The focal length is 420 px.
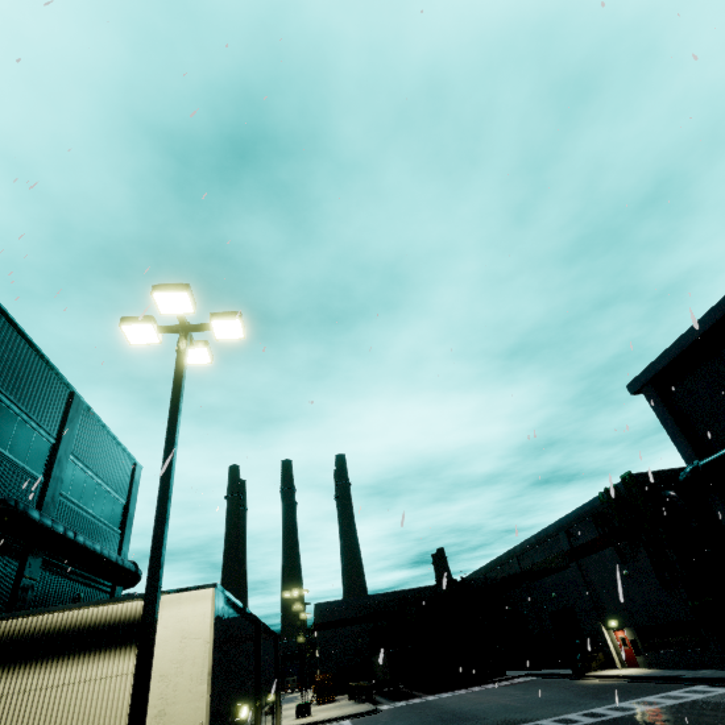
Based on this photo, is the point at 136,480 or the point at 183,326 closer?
the point at 183,326

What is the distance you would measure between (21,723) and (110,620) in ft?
5.45

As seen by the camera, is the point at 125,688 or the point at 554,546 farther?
the point at 554,546

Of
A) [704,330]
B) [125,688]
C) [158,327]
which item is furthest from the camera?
[704,330]

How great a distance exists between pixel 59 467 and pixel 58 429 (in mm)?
1601

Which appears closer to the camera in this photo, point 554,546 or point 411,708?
point 411,708

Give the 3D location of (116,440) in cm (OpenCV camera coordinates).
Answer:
(-1330, 424, 2290)

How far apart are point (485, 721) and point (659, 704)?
857cm

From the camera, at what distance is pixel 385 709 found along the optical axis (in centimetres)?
3534

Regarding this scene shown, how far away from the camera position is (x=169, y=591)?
7.78m

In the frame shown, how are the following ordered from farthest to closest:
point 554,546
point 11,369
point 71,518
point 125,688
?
point 554,546 > point 71,518 > point 11,369 > point 125,688

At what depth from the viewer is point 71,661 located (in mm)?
7303

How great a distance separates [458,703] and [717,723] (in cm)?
2144

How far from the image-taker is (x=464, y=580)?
203 feet

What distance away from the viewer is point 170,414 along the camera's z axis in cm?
788

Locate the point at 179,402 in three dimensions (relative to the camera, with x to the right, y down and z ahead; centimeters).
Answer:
(-348, 76, 805)

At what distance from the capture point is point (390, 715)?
31713 mm

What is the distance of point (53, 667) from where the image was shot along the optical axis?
7.23 m

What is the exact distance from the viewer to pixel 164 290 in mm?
8144

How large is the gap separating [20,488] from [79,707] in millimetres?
11201

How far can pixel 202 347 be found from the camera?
9.62 metres

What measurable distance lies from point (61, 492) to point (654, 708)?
2743cm

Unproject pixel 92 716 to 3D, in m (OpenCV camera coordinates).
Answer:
(-4.39, 5.76, 6.91)
